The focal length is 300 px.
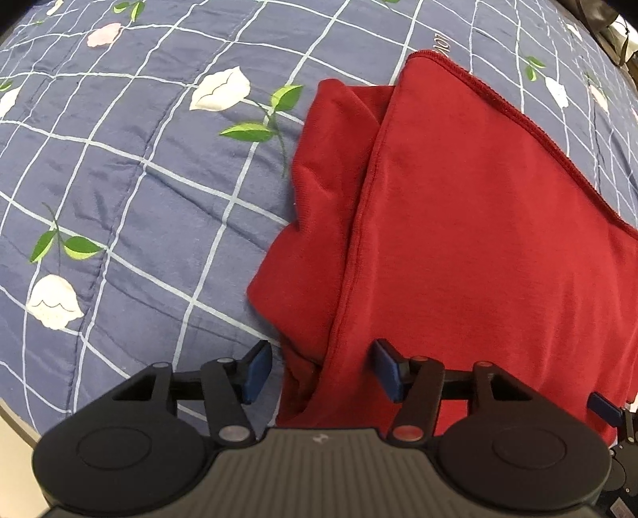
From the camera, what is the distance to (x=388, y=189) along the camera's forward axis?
0.491 feet

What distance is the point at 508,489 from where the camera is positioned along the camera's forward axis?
1.43 inches

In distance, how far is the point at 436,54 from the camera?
0.155m

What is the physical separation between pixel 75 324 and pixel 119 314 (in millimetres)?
42

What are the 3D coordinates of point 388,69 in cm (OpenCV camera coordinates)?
(5.4, -16.9, 19.2)

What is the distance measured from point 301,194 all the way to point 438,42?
9.41 inches

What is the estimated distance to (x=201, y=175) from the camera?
168 mm

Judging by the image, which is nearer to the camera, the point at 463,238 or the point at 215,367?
the point at 215,367

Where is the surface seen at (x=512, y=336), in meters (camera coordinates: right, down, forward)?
(0.127, 0.039, 0.164)

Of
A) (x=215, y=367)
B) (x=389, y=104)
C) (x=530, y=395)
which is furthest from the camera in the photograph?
(x=389, y=104)

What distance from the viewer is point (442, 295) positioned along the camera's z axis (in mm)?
153

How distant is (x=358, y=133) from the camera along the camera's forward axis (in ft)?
0.491

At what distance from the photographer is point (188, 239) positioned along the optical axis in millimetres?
167

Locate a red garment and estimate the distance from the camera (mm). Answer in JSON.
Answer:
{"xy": [471, 222], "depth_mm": 161}

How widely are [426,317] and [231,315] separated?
0.110 m

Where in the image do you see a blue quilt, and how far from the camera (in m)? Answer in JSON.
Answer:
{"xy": [132, 179], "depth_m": 0.163}

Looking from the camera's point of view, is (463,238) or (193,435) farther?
(463,238)

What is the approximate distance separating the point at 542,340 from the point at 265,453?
209mm

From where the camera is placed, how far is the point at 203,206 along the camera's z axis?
0.169 metres
